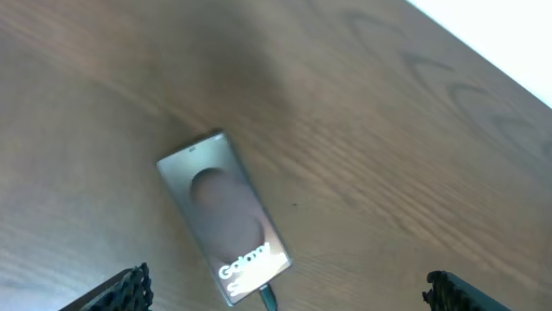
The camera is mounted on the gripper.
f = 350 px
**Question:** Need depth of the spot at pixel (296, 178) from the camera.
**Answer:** 0.407 meters

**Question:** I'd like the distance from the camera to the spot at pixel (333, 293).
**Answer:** 0.393 meters

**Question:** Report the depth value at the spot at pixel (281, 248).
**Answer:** 0.370 meters

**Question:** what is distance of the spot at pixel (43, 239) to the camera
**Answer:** 0.306 meters

